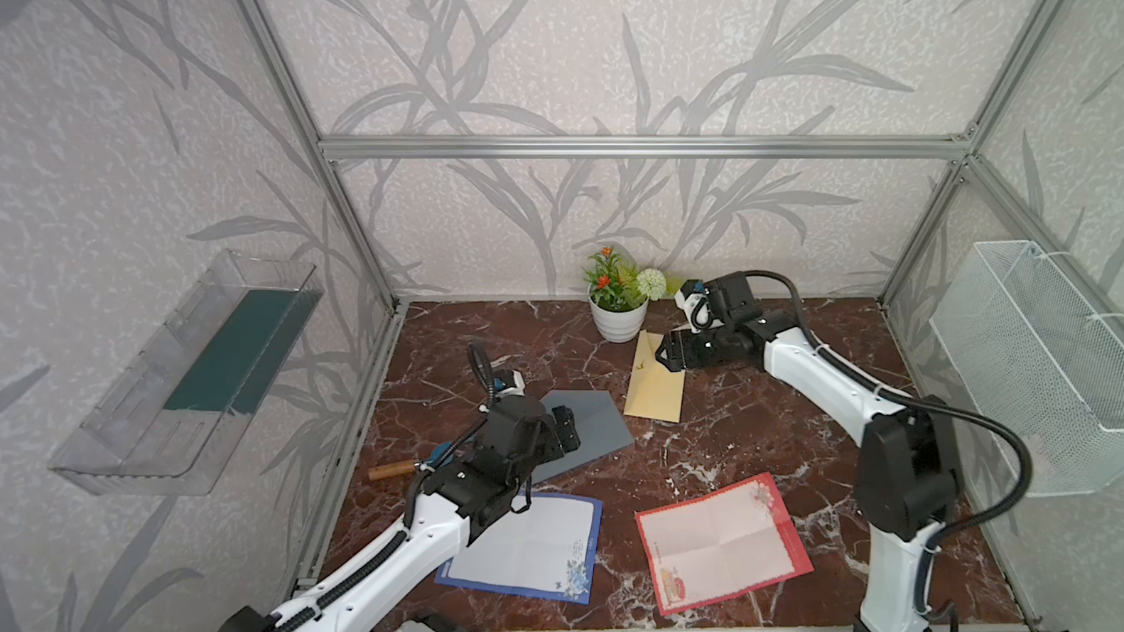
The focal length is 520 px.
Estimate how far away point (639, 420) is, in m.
1.024
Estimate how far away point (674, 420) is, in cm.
101.6
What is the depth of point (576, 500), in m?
0.907
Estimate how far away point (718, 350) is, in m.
0.792
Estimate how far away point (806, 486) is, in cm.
94.2
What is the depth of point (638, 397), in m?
1.057
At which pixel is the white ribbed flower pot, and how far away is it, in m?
(626, 326), 1.096 m
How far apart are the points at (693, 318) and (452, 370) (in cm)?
55.2
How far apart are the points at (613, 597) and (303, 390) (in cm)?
66.1
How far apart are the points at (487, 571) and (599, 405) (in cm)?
36.3
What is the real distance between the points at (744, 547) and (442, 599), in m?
0.492
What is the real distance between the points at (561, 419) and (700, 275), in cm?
61.1
